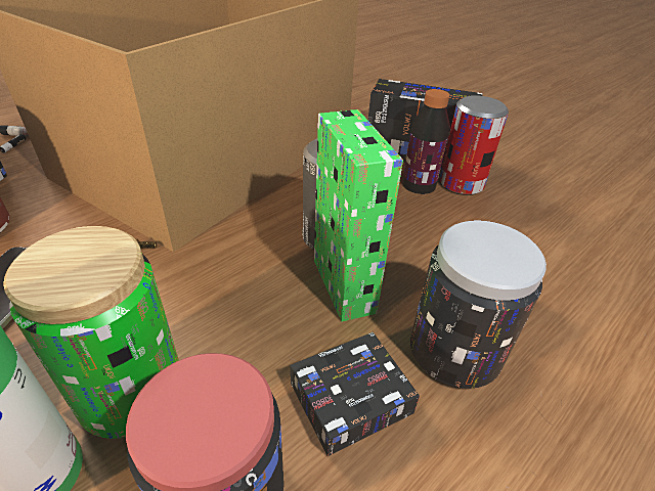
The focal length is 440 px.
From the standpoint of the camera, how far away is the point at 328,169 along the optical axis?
398 mm

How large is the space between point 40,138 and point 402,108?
19.06 inches

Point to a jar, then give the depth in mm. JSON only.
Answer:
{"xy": [92, 320], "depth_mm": 265}

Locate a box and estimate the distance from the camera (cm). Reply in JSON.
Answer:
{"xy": [352, 392], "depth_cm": 35.3}

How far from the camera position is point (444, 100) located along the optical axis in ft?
1.81

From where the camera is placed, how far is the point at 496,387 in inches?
15.57

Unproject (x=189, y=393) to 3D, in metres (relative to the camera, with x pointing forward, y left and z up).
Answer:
(0.255, 0.079, -0.085)

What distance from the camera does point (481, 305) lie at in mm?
322

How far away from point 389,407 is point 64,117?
45.9 centimetres

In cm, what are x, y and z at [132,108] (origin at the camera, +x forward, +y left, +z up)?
(40.9, 18.0, 12.6)

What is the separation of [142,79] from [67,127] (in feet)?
0.56

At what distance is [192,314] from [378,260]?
194 millimetres

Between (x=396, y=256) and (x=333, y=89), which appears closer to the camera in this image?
(x=396, y=256)

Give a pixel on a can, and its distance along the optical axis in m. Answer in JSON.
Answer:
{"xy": [472, 144], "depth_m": 0.578}

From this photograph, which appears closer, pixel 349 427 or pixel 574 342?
pixel 349 427

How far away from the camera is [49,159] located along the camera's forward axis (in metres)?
0.58

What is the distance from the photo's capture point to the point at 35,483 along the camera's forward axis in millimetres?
284

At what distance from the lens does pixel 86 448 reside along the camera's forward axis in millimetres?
339

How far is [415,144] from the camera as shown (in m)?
0.59

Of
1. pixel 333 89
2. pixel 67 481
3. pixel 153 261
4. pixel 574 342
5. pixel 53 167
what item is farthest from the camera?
pixel 333 89
